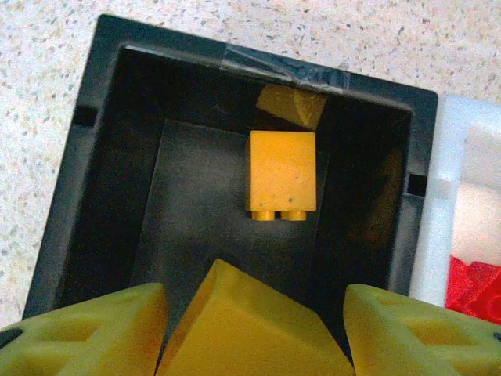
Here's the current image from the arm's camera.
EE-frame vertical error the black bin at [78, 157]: up by 4 cm
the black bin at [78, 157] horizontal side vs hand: left
